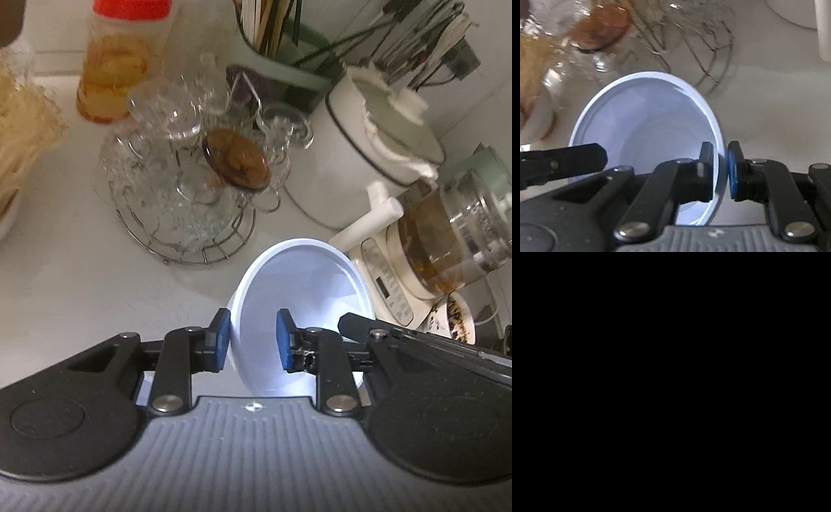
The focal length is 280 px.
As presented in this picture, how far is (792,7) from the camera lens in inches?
10.63

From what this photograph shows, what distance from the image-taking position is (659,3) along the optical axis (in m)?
0.255

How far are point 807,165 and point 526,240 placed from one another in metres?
0.241

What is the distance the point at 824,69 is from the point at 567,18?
28.4cm

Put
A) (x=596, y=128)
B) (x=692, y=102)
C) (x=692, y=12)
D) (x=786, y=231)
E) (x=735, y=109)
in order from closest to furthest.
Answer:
(x=786, y=231) < (x=692, y=102) < (x=596, y=128) < (x=692, y=12) < (x=735, y=109)

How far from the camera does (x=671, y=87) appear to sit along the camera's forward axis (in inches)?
6.67

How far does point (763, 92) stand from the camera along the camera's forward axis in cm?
28.7

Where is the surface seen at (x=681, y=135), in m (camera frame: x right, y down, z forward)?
(0.004, 0.006, 0.189)

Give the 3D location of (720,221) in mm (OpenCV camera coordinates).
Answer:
(40, 92, 256)

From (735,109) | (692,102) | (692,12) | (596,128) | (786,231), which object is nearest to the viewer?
(786,231)

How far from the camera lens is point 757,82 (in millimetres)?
293

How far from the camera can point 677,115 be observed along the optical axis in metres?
0.186

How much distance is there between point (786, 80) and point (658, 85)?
167 millimetres

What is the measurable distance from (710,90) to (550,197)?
25.8 centimetres

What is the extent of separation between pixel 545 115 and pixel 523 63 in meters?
0.079

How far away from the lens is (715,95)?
1.020 feet

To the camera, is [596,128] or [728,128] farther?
[728,128]

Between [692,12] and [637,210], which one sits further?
[692,12]

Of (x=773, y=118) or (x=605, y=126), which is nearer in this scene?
(x=605, y=126)

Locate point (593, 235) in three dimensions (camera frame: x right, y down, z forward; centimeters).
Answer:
(-1.8, 2.4, 5.7)

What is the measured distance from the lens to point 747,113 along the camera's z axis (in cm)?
28.5

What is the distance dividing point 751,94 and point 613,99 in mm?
161

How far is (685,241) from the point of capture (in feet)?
0.178
